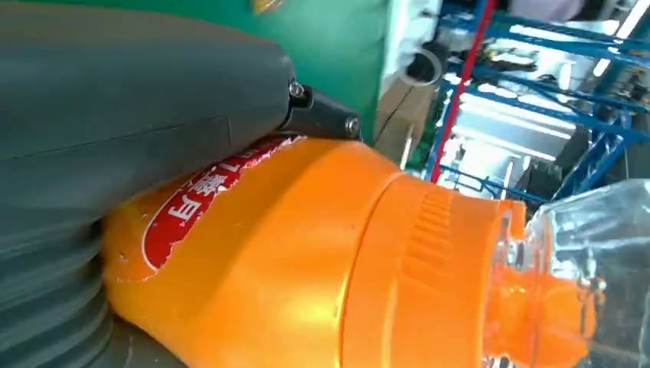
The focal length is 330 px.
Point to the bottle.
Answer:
(306, 261)

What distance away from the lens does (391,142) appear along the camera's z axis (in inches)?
35.82
